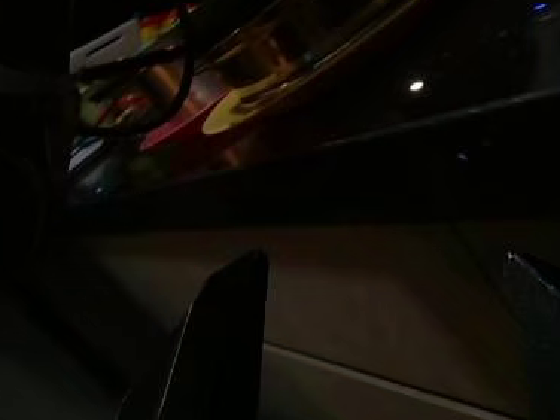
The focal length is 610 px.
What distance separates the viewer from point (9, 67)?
25.4 centimetres

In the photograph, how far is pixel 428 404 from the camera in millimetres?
476

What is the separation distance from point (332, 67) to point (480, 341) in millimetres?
181

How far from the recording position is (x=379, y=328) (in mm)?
431

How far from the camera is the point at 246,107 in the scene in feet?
1.151

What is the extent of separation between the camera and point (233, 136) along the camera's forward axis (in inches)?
14.41

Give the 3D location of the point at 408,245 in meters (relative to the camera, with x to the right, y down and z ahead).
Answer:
(0.069, 0.018, 0.319)

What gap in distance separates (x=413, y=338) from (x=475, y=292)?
0.337 ft

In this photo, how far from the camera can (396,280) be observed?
1.180 feet

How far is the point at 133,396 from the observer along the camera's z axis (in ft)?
0.249

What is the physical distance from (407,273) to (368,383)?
225mm

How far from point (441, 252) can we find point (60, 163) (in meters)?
0.186

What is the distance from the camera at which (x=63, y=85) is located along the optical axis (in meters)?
0.270

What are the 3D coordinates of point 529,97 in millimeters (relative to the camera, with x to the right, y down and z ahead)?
(81, -37, 188)

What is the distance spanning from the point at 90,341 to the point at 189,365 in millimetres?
977

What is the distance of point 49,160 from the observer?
26.9 cm

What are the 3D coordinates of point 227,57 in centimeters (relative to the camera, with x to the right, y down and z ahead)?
(-3.0, -8.8, 34.6)

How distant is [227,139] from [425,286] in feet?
0.484
